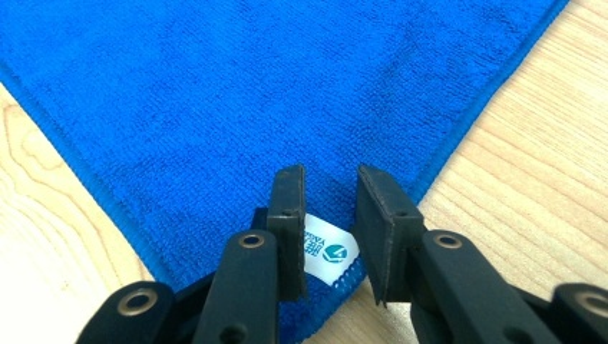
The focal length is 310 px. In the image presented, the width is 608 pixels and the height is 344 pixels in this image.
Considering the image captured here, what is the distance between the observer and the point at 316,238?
94 mm

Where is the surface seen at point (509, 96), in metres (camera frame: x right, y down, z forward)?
(0.090, -0.033, 0.135)

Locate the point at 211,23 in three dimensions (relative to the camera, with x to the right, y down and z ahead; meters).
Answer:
(-0.043, -0.070, 0.147)

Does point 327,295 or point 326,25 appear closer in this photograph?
point 327,295

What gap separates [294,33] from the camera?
140 mm

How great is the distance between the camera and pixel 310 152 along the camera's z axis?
0.11m

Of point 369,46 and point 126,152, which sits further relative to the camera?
point 369,46

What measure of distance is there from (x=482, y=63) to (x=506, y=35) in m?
0.02

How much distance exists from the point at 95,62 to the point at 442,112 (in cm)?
14.8

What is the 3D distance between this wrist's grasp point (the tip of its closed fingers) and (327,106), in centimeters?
3.1

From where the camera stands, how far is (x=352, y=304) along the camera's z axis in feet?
0.31

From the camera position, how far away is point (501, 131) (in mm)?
128

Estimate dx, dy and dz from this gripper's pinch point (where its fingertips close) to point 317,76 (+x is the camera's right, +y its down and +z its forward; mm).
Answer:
(-3, -45, 13)

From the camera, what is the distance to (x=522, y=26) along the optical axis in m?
0.15

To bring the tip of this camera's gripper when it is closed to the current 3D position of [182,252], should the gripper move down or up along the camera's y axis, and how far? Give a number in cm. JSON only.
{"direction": "down", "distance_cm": 1.8}

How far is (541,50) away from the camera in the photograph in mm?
144

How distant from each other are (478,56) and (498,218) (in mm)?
75

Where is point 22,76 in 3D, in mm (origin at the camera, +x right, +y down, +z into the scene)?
(-122, -41, 135)

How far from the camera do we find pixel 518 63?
0.14 m

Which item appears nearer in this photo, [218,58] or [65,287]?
[65,287]

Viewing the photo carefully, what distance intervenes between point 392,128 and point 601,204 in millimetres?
84

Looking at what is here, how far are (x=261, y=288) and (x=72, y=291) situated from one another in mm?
92

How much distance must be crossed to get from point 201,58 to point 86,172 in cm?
6.5

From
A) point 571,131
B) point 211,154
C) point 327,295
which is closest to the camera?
point 327,295

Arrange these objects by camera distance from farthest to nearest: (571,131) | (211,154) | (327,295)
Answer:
1. (571,131)
2. (211,154)
3. (327,295)

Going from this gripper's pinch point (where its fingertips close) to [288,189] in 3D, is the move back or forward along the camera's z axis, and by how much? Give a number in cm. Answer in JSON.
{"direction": "back", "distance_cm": 3.1}

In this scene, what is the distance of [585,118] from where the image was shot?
0.424 ft
